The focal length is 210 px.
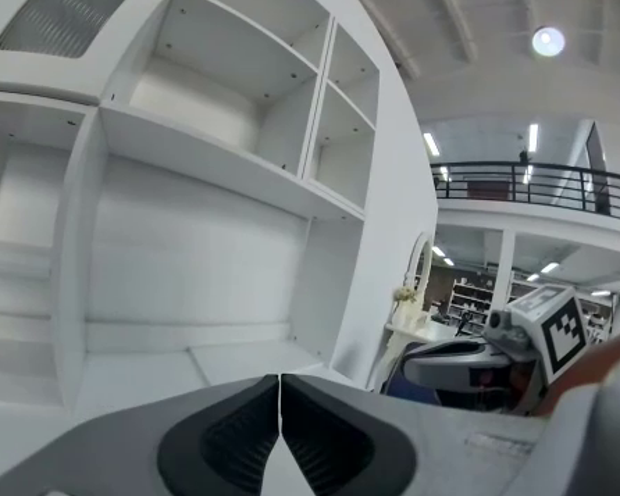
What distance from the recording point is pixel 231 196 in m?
0.605

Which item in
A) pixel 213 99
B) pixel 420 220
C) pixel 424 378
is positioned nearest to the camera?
pixel 424 378

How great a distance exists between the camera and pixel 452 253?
16.593ft

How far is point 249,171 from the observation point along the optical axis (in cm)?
43.8

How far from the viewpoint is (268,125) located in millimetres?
601

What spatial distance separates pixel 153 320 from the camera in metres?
0.459

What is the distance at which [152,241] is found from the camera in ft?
1.491

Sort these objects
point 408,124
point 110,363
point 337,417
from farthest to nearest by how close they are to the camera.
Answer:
1. point 408,124
2. point 110,363
3. point 337,417

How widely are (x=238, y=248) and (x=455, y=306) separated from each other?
6251 millimetres

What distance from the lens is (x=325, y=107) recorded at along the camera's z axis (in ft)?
2.018

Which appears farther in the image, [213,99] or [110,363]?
[213,99]

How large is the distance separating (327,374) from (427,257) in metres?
1.892

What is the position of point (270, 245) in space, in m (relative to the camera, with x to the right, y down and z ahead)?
(-0.138, -0.011, 0.722)

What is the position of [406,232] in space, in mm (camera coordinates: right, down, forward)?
(766, -130, 1628)

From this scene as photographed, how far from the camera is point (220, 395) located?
67 mm

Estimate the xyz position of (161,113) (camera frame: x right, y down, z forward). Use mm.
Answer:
(-376, -373, 433)

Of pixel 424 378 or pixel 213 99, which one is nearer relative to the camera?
pixel 424 378

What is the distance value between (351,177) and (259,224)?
356 millimetres

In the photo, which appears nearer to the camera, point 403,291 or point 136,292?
point 136,292

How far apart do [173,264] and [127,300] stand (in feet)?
0.519

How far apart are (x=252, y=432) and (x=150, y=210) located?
56.8cm

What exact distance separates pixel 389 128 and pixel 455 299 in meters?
5.548

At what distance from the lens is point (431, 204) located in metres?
2.152
